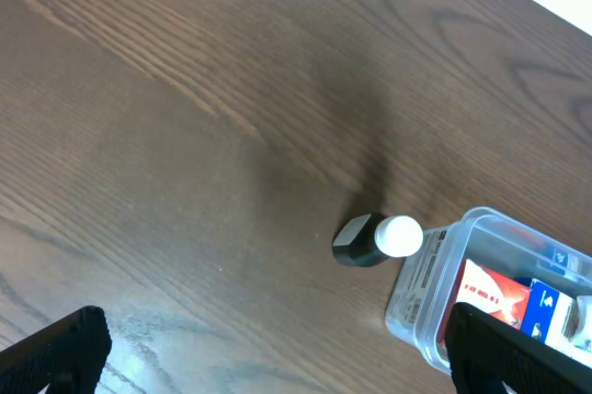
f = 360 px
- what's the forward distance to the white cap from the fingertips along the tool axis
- 15.0 cm
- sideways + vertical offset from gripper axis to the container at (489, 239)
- 19.9 cm right, 10.2 cm down
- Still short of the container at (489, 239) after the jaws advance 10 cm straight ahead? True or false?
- true
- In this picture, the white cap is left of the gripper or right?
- right
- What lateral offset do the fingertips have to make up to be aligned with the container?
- 19.9 cm right
